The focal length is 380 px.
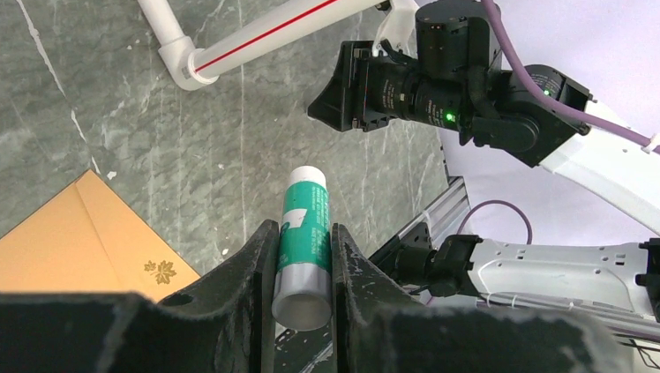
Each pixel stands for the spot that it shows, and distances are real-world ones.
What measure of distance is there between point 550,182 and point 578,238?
12.2 cm

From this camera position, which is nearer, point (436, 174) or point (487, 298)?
point (487, 298)

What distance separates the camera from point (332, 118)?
0.48m

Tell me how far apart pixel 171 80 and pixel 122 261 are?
18.3cm

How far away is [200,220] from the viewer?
404 mm

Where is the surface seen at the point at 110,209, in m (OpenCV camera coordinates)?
(-0.198, 0.021, 0.338)

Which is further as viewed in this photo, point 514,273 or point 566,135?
point 514,273

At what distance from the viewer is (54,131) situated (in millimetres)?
312

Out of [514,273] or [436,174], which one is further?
[436,174]

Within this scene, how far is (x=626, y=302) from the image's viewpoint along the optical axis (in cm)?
41.2

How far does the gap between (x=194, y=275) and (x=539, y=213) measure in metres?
0.68

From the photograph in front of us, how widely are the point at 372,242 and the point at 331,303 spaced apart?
1.671 ft

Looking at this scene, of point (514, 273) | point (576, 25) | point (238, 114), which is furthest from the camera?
point (576, 25)

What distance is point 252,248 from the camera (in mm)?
111

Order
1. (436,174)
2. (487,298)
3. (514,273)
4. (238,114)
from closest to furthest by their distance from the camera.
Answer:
(238,114) < (514,273) < (487,298) < (436,174)

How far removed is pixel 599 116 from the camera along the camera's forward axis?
1.103 ft

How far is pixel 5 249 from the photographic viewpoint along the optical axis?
0.29 meters

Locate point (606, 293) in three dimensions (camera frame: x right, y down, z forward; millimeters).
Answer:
(306, 118, 422)

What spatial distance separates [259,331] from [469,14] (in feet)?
1.02

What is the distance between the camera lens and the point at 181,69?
1.176ft

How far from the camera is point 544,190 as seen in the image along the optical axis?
745mm

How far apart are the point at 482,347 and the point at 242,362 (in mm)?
59

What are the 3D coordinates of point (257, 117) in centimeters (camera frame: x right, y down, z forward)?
(-8.8, -8.3, 45.9)
